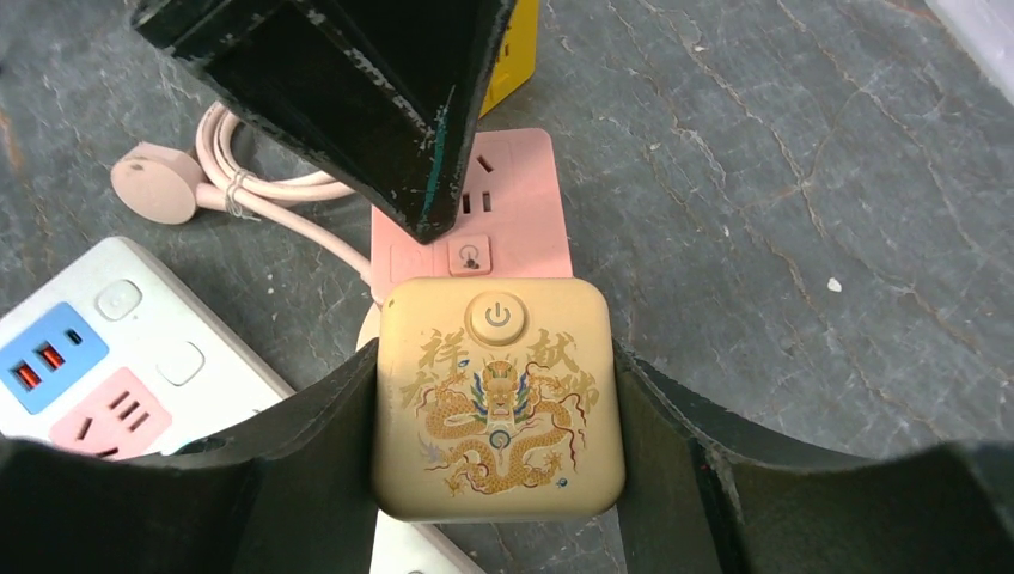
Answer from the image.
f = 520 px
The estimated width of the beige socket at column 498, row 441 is 5.4cm.
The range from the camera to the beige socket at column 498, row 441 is 11.2cm.
